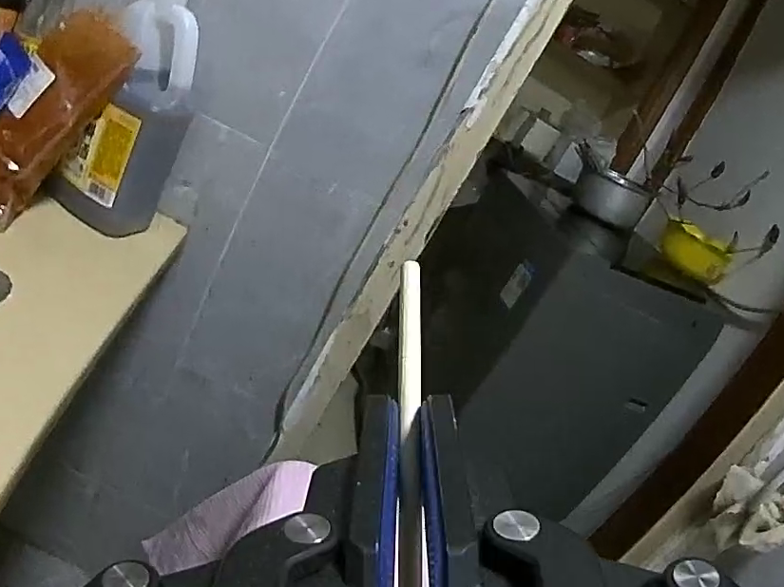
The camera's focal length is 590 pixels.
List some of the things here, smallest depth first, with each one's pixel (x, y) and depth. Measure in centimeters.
1. yellow bowl: [696, 255], 124.4 cm
2. metal pot: [614, 199], 136.4 cm

